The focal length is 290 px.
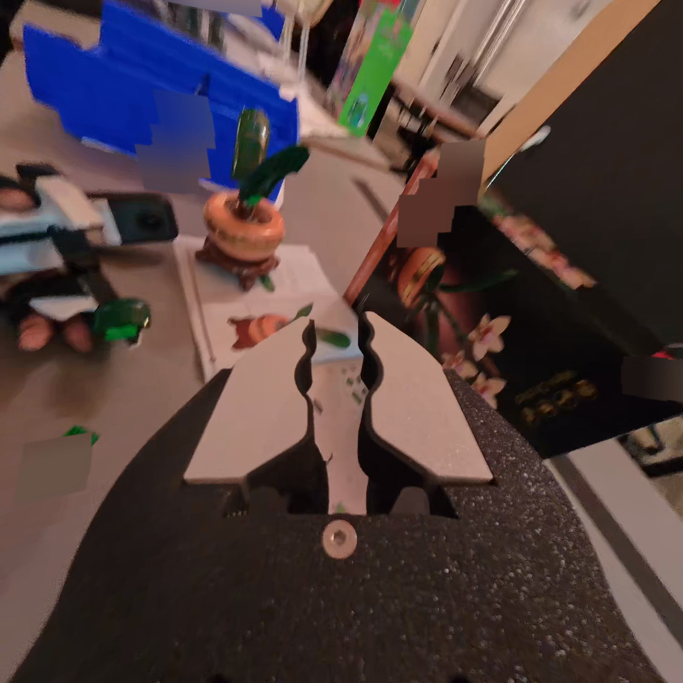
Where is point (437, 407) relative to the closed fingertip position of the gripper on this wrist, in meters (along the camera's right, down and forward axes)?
(0.028, 0.029, -0.063)

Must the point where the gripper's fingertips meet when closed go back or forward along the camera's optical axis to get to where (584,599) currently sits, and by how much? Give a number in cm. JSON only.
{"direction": "back", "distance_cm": 9.7}

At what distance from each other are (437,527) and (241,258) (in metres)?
0.307

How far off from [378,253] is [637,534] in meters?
0.462

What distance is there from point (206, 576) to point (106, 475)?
0.199 m

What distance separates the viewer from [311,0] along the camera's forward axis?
788mm

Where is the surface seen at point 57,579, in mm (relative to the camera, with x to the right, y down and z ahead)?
(-151, 127, 153)

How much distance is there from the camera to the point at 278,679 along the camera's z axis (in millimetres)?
36

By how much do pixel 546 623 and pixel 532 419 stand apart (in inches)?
7.76

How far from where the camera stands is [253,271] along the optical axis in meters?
0.319

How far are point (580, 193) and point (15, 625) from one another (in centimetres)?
49.2

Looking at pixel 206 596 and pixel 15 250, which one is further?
pixel 15 250

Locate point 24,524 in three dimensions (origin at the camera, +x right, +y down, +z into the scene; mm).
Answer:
(-176, 102, 159)

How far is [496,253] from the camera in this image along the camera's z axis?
0.710ft

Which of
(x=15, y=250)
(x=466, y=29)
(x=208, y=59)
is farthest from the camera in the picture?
(x=466, y=29)

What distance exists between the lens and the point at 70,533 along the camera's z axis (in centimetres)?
16.4

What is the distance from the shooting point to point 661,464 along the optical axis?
1460mm

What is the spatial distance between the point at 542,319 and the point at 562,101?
264 millimetres

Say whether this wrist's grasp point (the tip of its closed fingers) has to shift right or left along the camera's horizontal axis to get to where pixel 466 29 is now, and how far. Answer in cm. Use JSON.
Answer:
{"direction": "right", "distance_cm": 171.5}

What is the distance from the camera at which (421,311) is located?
0.282m

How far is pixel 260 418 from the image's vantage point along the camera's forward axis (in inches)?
3.00

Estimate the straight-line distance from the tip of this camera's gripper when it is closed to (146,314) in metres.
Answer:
0.147

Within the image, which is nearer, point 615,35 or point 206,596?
point 206,596

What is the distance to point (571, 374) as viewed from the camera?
183 mm

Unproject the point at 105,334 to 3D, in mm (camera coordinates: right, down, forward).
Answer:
(-152, -4, 184)

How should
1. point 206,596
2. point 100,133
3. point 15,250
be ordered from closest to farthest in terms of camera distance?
1. point 206,596
2. point 15,250
3. point 100,133
